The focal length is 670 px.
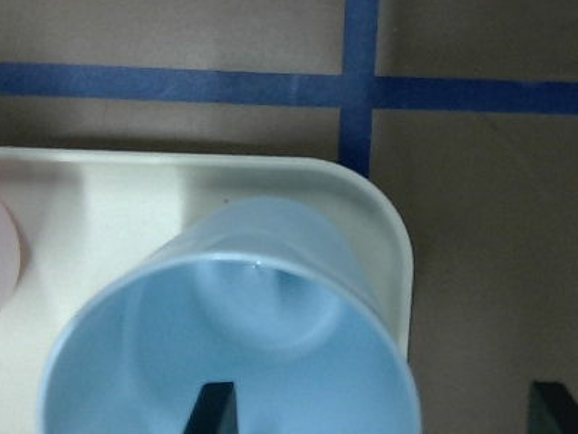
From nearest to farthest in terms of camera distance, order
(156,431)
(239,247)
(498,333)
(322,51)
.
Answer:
(239,247) < (156,431) < (322,51) < (498,333)

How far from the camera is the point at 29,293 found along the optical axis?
218 mm

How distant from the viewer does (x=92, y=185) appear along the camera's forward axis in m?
0.205

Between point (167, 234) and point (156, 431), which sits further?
point (167, 234)

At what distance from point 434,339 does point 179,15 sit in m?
0.128

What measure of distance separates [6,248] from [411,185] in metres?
0.120

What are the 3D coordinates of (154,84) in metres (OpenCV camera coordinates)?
(-0.039, -0.039, 0.198)

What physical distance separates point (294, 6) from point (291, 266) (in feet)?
0.297

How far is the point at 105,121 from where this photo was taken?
20.2 cm

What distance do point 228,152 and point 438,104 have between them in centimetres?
6.5

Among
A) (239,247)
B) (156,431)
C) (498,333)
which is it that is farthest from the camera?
(498,333)

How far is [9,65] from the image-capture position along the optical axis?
199 mm

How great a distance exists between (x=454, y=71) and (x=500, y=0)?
24 millimetres

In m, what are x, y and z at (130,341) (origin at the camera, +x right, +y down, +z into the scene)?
(-0.040, 0.031, 0.175)

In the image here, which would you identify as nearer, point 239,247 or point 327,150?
point 239,247

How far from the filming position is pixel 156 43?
194mm

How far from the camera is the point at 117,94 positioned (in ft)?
0.654

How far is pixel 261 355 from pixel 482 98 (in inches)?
4.06

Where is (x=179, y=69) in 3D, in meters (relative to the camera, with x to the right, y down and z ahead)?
(-0.032, -0.043, 0.196)

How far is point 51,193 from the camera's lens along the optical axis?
0.679 ft

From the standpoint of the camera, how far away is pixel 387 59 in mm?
191

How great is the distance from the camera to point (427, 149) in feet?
0.651
